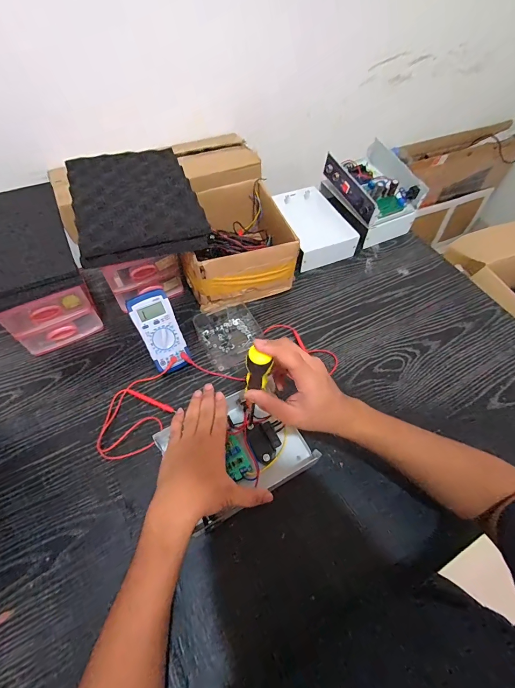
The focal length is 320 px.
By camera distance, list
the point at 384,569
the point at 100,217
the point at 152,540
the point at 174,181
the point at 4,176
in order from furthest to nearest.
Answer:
the point at 4,176 > the point at 174,181 > the point at 100,217 > the point at 384,569 > the point at 152,540

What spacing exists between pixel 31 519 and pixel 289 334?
0.498 metres

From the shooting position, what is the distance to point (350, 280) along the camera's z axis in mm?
714

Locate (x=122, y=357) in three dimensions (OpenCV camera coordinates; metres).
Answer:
(-0.247, 0.025, 0.588)

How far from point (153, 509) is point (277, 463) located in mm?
197

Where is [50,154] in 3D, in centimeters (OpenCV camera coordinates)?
(-78.0, -71.3, 121.3)

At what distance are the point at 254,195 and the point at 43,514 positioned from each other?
679mm

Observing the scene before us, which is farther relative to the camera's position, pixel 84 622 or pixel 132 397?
pixel 132 397

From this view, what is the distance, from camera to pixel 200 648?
0.388 m

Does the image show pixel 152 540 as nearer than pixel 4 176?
Yes

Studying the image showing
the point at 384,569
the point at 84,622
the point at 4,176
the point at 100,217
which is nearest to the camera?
the point at 84,622

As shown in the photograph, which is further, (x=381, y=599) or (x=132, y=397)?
(x=132, y=397)

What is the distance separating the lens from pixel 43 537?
44.3 cm

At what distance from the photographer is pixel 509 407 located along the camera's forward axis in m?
0.573

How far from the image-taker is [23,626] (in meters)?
0.393

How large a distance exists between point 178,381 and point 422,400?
43.7cm

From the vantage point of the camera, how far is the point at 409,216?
0.774 m

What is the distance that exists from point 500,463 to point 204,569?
1.320ft

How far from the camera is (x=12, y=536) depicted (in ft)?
1.444

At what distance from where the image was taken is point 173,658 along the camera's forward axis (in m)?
0.382

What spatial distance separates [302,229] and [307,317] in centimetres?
22.8

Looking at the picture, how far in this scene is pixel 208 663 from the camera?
38.1 centimetres

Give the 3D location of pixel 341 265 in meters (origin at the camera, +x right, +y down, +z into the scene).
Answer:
(0.194, -0.183, 0.747)
